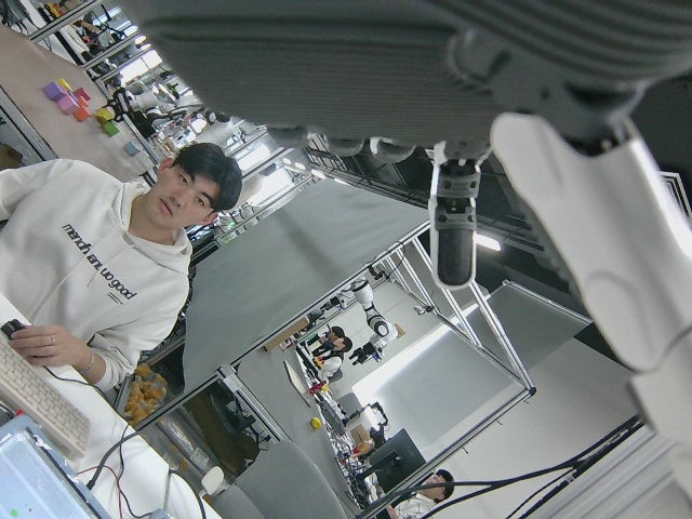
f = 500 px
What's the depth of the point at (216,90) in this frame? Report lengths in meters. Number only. 0.101
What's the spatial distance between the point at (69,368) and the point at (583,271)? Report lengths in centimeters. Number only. 118.3
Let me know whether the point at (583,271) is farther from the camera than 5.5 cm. yep
